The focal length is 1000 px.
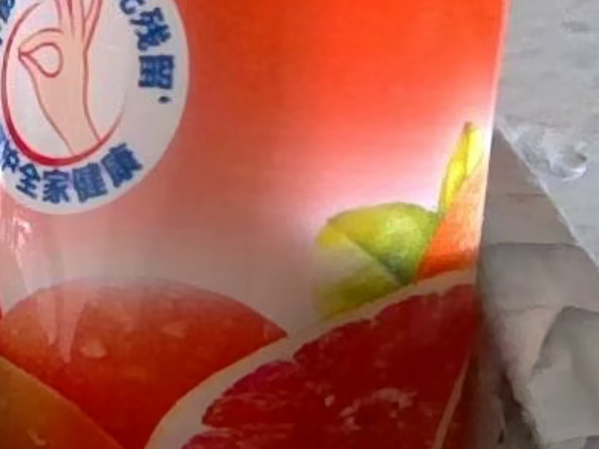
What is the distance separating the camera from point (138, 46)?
87 mm

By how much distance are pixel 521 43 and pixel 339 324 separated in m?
0.102

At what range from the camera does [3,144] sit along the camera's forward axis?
9.4 centimetres

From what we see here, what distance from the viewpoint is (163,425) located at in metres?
0.092

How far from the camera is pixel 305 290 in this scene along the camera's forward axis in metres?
0.092

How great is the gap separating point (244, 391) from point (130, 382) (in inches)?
0.41

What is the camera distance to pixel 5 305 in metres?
0.095

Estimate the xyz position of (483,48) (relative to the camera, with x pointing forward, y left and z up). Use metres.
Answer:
(0.102, -0.017, 0.017)

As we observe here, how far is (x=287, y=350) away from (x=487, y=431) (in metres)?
0.025

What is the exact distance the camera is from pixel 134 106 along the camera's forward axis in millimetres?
88

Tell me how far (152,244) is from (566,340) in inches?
1.65

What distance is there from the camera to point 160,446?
92 mm

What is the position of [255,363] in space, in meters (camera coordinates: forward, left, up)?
(0.092, 0.004, -0.012)

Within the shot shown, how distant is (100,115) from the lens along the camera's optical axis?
0.291ft

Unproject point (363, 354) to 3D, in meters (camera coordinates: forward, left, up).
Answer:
(0.096, -0.005, -0.012)

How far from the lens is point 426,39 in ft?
0.309
